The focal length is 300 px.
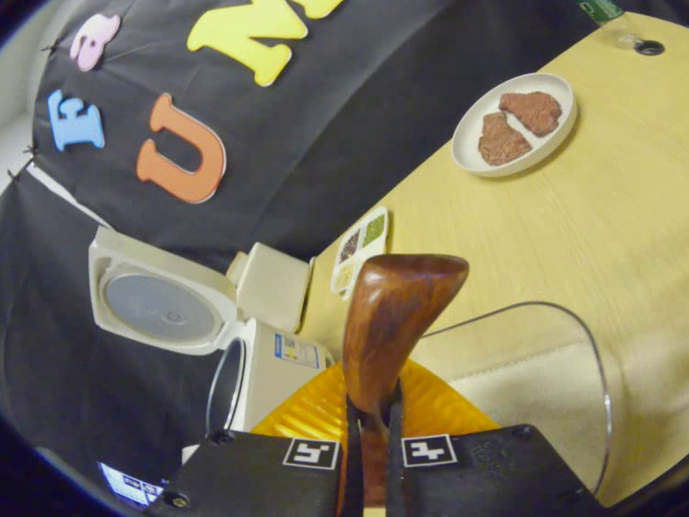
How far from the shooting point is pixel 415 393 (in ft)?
0.34

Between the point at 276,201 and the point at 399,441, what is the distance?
28.10 inches

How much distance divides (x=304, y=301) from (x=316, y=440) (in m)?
0.65

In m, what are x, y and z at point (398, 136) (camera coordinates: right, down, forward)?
(0.112, -0.294, 0.569)

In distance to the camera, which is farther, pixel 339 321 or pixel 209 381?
pixel 209 381

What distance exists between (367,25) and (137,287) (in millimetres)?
628

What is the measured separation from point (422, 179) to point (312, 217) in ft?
1.08

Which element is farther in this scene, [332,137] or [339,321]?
[332,137]

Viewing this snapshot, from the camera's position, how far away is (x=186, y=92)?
20.62 inches

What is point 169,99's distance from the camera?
532mm

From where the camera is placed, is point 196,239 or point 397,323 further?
point 196,239

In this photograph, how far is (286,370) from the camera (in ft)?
1.04

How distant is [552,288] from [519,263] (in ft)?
0.18

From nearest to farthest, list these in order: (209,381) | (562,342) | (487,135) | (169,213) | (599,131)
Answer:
(562,342) → (599,131) → (487,135) → (169,213) → (209,381)

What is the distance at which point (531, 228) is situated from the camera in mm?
254

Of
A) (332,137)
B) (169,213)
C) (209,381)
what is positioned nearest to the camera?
(332,137)

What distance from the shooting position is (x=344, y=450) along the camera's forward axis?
2.88 inches

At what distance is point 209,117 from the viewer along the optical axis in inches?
22.58

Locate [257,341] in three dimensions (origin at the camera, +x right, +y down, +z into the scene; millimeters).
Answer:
(-103, 111, 323)

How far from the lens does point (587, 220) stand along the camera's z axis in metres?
0.20

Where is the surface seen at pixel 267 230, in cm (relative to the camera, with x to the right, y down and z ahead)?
(-21.1, -8.4, 78.2)

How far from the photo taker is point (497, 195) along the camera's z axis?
12.61 inches

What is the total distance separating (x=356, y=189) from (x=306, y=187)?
122mm
